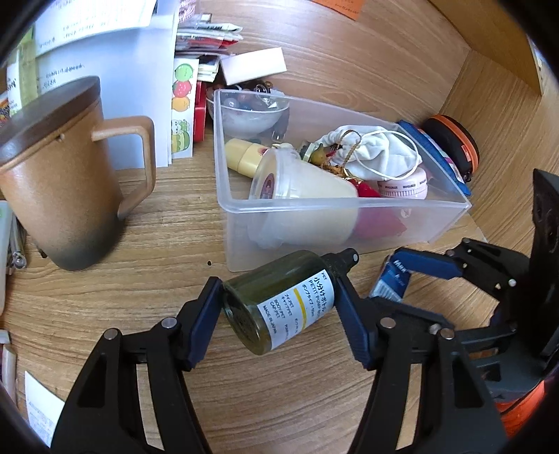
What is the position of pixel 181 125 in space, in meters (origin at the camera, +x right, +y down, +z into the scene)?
(-0.097, -0.100, 0.180)

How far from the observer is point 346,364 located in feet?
0.401

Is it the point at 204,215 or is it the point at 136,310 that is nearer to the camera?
the point at 136,310

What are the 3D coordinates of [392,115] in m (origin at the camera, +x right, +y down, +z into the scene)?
(0.243, -0.238, 0.371)

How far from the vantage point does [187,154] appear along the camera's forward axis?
21.0 cm

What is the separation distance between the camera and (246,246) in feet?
0.398

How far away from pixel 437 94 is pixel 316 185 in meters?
0.491

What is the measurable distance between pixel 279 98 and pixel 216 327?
0.710 ft

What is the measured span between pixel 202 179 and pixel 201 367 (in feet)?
0.540

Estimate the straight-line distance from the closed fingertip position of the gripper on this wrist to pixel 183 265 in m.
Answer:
0.069

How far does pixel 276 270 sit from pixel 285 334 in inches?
1.23

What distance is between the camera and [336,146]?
21.4cm

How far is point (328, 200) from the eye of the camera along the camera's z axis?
10.4cm

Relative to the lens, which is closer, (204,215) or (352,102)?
(204,215)

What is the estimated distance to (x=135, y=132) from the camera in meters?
0.087

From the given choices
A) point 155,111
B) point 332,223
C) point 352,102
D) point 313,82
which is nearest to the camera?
point 332,223

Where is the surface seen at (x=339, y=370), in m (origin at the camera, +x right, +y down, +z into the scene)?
(0.041, 0.098, 0.119)

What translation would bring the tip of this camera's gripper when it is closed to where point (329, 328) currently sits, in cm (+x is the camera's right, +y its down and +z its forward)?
(3.6, 3.8, 0.8)

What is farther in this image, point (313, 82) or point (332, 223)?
point (313, 82)

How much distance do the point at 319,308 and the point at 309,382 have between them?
2.38 inches

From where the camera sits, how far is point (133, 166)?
18.2cm

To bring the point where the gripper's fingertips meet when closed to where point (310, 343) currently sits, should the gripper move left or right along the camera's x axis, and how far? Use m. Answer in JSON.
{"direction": "right", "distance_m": 0.021}

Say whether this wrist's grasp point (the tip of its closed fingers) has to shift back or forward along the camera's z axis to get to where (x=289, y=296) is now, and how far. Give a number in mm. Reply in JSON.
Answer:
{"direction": "back", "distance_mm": 37}

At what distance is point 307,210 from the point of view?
0.106 meters

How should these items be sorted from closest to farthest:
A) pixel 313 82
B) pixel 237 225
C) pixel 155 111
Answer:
pixel 237 225, pixel 155 111, pixel 313 82

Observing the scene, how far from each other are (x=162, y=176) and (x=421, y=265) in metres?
0.246

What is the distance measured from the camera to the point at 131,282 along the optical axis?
4.72 inches
